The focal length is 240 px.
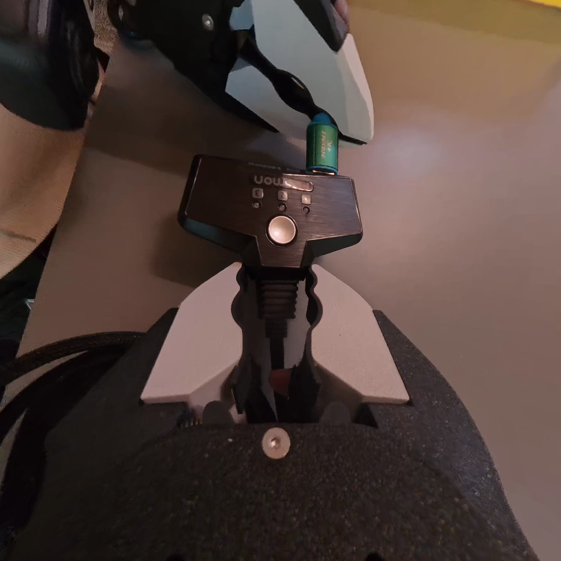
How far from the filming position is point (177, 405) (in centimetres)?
6.1

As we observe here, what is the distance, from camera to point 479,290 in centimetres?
18.3

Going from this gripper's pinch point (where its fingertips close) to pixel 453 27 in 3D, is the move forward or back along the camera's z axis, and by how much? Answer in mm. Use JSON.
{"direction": "forward", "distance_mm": 69}

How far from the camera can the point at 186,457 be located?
0.048m

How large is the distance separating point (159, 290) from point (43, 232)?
3.97 inches

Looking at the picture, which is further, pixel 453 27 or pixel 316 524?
pixel 453 27

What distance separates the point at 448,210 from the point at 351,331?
0.169 meters

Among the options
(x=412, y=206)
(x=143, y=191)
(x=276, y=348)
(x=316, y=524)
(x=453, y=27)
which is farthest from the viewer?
(x=453, y=27)

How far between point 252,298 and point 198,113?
0.453ft

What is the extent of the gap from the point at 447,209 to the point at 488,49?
0.168m

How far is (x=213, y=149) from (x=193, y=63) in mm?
45

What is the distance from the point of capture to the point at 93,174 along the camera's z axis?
0.152 m

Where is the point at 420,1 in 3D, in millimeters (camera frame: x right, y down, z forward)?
(126, -251, 212)

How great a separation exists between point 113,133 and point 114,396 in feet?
0.572

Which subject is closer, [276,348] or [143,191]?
[276,348]

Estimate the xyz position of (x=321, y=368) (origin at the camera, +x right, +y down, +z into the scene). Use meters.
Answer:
(0.012, 0.026, 0.071)

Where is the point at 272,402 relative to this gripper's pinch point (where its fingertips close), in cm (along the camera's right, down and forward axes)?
(-0.3, 8.6, 0.5)

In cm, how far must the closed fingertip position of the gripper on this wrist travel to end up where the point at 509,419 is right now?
20.4

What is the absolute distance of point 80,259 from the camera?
14.5cm

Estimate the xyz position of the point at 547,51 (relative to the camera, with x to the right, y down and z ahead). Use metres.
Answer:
(0.258, -0.220, 0.227)

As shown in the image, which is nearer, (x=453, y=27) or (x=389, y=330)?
(x=389, y=330)

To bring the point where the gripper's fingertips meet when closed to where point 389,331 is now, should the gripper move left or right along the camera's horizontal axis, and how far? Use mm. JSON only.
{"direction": "right", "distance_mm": 40}

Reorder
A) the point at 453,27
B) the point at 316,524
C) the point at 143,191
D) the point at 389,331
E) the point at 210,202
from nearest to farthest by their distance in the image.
the point at 316,524
the point at 389,331
the point at 210,202
the point at 143,191
the point at 453,27

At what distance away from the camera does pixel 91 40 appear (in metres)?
0.092

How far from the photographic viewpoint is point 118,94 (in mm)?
161

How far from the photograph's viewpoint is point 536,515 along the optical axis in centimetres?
16.6

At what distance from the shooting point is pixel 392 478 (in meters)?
0.045
